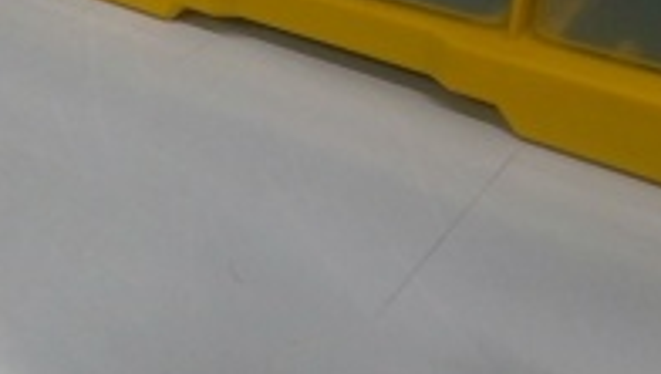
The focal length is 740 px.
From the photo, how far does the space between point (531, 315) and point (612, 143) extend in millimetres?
62

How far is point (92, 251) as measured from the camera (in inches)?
7.26

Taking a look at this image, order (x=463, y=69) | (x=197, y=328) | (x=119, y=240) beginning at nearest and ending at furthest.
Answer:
1. (x=197, y=328)
2. (x=119, y=240)
3. (x=463, y=69)

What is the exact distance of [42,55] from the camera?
26.6 centimetres

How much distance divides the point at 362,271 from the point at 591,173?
0.247 feet

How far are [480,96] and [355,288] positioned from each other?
78mm

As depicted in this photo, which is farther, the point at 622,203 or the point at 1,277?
the point at 622,203

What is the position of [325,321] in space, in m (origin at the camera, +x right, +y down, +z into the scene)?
(-0.001, 0.031, 0.167)

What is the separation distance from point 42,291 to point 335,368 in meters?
0.075

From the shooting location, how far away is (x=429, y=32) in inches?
8.76

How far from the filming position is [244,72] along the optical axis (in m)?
0.255

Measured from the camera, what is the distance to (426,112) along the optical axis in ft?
0.768

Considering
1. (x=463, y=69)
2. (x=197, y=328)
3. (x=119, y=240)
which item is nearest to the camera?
(x=197, y=328)

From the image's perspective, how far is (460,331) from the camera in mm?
165

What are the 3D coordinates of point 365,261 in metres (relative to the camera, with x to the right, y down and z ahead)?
(0.009, 0.019, 0.182)

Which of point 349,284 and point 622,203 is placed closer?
point 349,284

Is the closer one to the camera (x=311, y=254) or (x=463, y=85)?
(x=311, y=254)

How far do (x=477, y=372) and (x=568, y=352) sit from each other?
0.069 ft

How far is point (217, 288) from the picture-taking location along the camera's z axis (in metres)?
0.175

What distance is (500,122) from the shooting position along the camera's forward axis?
0.229 m

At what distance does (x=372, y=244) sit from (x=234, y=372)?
5.2 cm

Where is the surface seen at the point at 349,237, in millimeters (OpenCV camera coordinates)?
(5, 13, 189)

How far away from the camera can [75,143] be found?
22.2 cm
